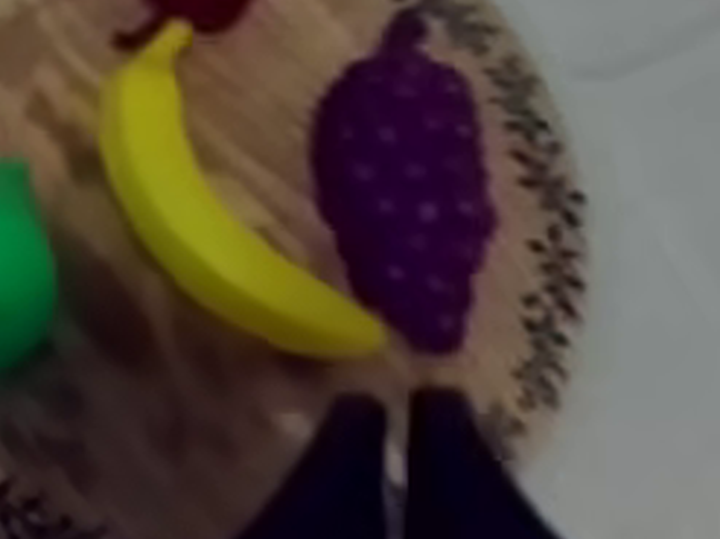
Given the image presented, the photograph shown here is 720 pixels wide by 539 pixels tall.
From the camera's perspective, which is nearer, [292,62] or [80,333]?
[80,333]

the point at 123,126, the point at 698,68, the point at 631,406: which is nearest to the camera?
the point at 123,126

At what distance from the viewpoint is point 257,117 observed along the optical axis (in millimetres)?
438

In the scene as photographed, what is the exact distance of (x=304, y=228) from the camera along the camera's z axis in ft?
1.413

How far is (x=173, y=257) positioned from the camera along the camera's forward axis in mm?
388

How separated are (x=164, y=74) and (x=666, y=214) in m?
0.218

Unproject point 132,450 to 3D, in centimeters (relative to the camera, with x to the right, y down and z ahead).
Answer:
(-8.1, 6.4, 39.3)

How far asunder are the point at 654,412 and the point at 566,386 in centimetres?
4.0

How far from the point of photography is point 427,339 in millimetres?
409

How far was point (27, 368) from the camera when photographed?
392 millimetres

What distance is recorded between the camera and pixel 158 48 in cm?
41.6

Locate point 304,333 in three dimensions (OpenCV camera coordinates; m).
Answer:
(-0.019, 0.022, 0.393)

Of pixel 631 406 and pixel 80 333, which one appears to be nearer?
pixel 80 333

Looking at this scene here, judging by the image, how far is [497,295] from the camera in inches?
17.07

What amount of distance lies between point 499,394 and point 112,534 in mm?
152

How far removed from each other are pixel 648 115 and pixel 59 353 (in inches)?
10.50

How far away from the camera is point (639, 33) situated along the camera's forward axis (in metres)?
0.490

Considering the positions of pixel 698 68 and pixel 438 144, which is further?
pixel 698 68

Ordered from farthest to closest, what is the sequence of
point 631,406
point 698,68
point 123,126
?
1. point 698,68
2. point 631,406
3. point 123,126

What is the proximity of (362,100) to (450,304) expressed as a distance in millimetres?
79

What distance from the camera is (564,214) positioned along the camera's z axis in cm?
44.7

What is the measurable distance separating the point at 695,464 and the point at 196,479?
20.2cm

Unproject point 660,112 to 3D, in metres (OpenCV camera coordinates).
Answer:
(0.132, -0.069, 0.483)
